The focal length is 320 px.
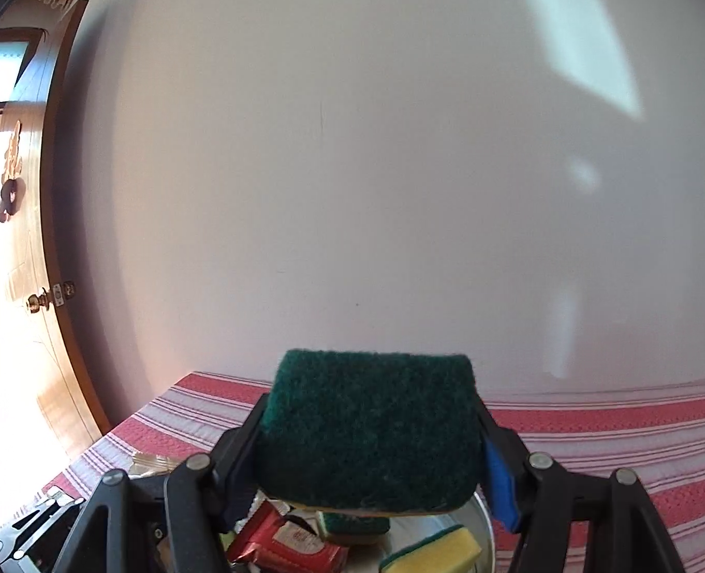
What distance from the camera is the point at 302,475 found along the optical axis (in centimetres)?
7.9

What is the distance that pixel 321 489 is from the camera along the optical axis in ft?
0.249

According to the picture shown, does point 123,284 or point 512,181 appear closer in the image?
point 512,181

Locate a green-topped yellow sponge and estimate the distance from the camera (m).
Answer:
[372,434], 0.085 m

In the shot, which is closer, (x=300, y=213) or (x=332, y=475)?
(x=332, y=475)

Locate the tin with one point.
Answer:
(486, 538)

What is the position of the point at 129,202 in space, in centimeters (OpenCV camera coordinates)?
(-47.5, -19.0, 54.2)

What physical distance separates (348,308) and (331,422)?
0.356 metres

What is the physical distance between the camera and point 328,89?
37.9 centimetres

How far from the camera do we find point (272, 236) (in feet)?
1.491

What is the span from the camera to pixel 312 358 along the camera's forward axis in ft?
0.351

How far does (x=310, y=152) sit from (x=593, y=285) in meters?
0.419

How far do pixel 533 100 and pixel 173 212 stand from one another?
1.942 feet

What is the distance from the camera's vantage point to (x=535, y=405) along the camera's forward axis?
1.184ft

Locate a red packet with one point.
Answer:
(294, 551)

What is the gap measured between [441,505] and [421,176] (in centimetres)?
36.7

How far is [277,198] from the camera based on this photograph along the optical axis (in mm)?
439

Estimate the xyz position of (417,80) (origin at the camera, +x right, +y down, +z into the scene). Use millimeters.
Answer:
(79, -268, 343)

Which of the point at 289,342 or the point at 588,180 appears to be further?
the point at 289,342

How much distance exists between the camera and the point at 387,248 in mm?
408
